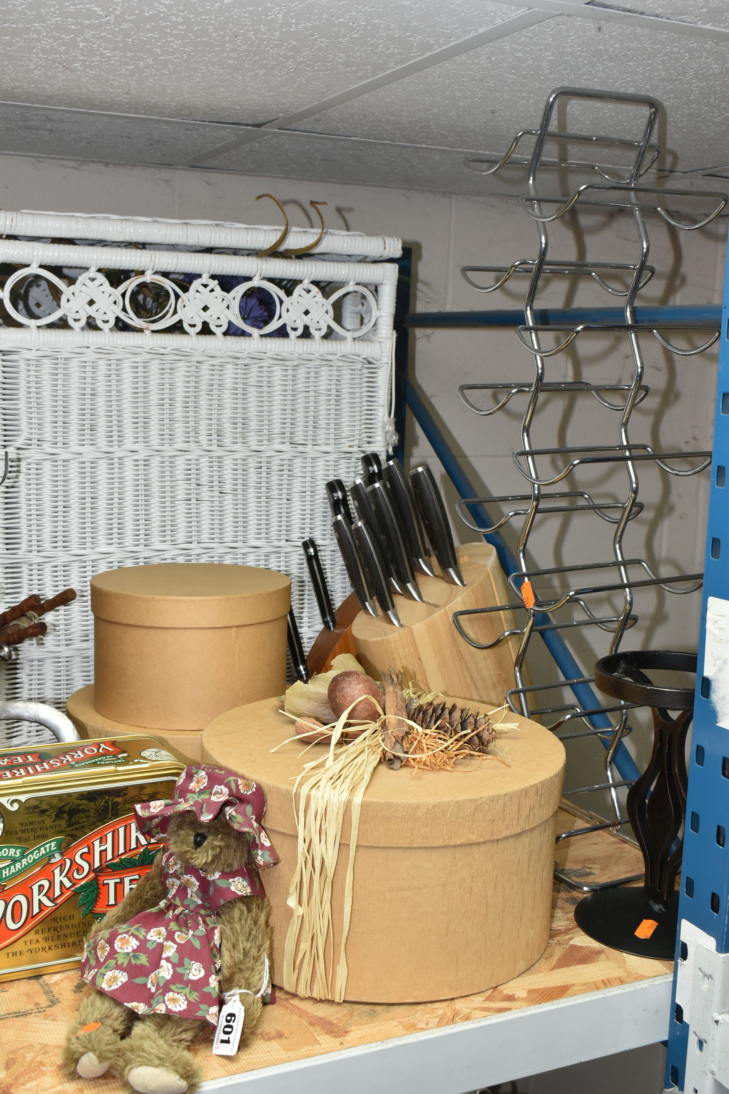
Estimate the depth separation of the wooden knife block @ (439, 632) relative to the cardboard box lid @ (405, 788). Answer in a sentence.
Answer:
The wooden knife block @ (439, 632) is more remote from the camera than the cardboard box lid @ (405, 788) by 0.32 m.
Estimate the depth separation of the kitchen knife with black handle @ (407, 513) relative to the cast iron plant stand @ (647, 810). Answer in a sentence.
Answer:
The kitchen knife with black handle @ (407, 513) is more remote from the camera than the cast iron plant stand @ (647, 810) by 0.30 m.
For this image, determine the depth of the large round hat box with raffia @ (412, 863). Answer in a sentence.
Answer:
The depth at the large round hat box with raffia @ (412, 863) is 1.36 m.
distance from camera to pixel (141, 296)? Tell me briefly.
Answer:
In camera coordinates, pixel (141, 296) has a depth of 1.87 m.
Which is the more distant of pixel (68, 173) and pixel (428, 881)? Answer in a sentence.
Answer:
Comparing how far pixel (68, 173) and pixel (428, 881) are from the camera, the farther is pixel (68, 173).
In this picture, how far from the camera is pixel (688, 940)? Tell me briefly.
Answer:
The camera is separated from pixel (688, 940) by 1.40 m.
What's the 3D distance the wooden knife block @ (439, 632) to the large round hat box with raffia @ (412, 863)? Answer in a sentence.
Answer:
Taking depth into account, the wooden knife block @ (439, 632) and the large round hat box with raffia @ (412, 863) are 0.39 m apart.
